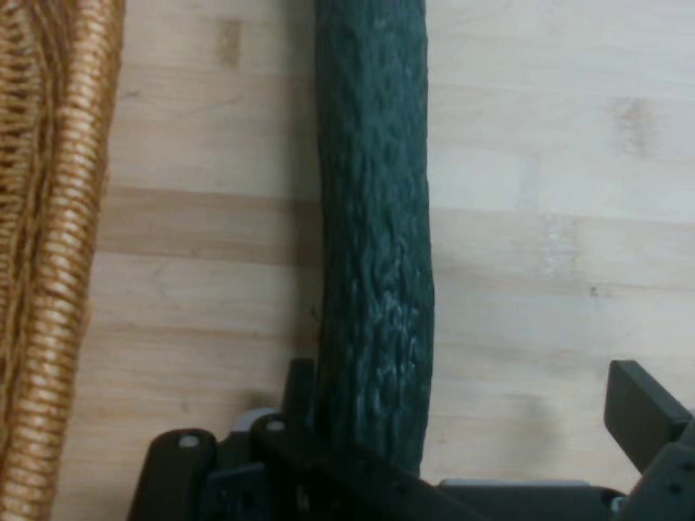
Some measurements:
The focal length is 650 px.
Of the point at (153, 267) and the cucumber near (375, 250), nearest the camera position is the cucumber near (375, 250).
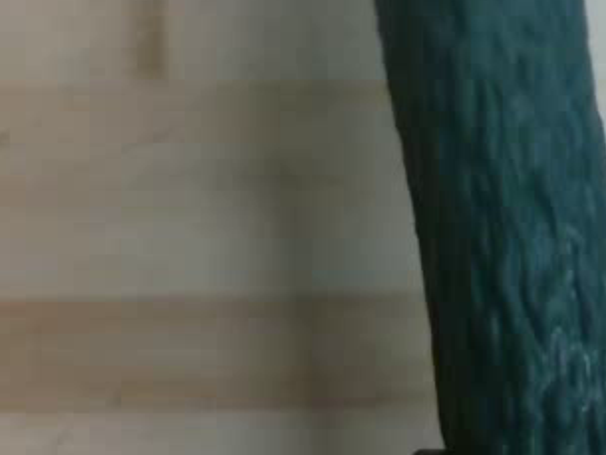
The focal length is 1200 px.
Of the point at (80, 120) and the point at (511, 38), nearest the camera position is the point at (511, 38).
